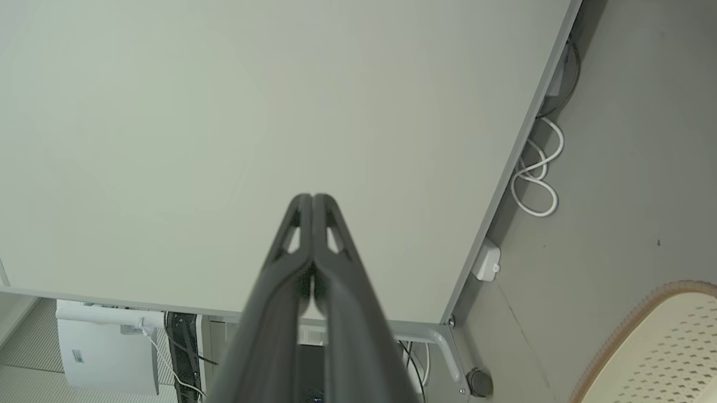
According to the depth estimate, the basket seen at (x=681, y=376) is 45.2 centimeters from the camera.
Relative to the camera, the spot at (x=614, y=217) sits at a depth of 63.4 centimeters.
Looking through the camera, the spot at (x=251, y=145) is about 72.3 centimeters away.
